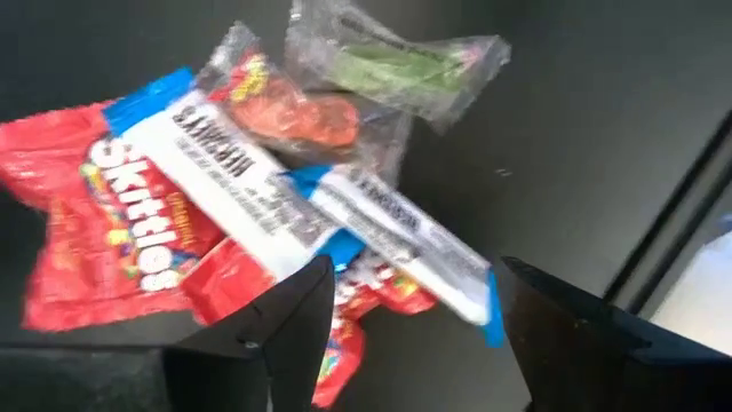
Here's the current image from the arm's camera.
(1) I need to know which of the blue-and-white bar @ (x=235, y=172) and the point at (x=703, y=279) is farther from the camera.
Solution: The point at (x=703, y=279).
(2) What is the depth value of the red candy packet @ (x=85, y=223)?
Solution: 130 millimeters.
(3) Let me know the depth of the point at (x=232, y=38).
Solution: 134 millimeters.
(4) How far does the point at (x=400, y=73) lie from the point of view of this shot?
Solution: 129 millimeters.
(5) Check which of the point at (x=520, y=74) and the point at (x=259, y=63) is farther from the camera.
Solution: The point at (x=520, y=74).
